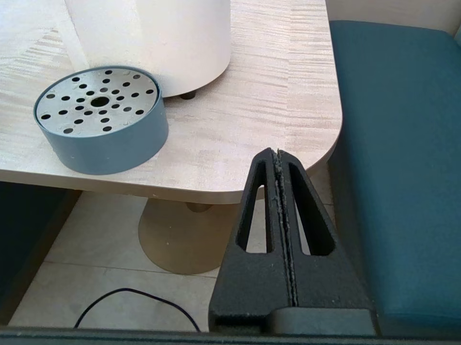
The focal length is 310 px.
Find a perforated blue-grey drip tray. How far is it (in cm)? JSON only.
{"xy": [98, 109], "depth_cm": 30.0}
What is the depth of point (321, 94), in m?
0.405
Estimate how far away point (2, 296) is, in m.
0.832
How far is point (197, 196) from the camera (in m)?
0.302
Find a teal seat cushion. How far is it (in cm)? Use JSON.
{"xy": [442, 163], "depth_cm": 75.2}
